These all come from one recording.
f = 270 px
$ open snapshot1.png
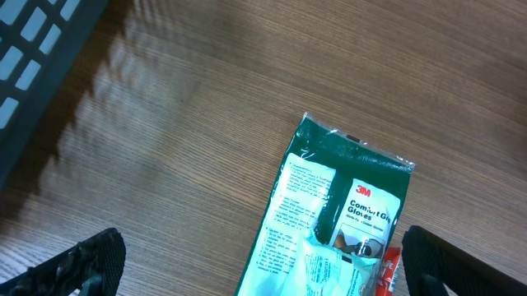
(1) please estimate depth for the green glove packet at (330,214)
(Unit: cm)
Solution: 26.6 cm
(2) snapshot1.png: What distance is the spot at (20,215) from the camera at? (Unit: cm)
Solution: 25.4 cm
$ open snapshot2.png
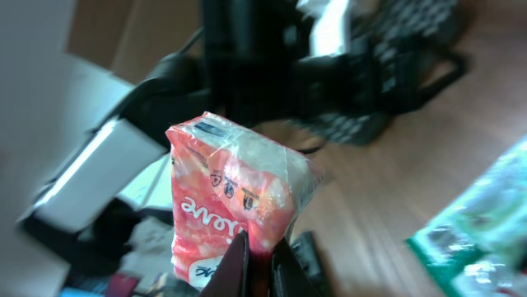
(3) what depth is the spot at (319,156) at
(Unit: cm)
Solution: 71.7 cm
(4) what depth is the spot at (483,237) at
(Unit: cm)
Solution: 28.8 cm
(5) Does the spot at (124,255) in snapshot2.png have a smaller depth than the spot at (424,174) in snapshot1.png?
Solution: nope
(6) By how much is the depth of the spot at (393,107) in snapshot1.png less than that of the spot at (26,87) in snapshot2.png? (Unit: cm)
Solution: 194.6 cm
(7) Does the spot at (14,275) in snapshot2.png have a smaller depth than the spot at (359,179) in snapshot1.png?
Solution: nope
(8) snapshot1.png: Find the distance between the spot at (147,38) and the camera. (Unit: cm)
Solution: 29.7 cm
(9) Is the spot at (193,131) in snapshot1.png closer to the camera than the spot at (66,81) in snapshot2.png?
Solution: yep
